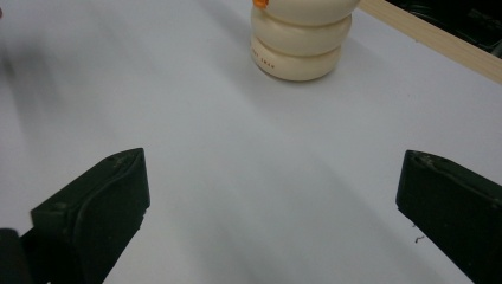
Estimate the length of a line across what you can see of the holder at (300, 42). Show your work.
Physical size ≈ 9.3 cm
Edge pixels: (251, 40), (342, 40)
Size in pixels = 342 - 251 = 91 px
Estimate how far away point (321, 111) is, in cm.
25.9
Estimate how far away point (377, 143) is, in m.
0.237
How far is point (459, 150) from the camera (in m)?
0.234
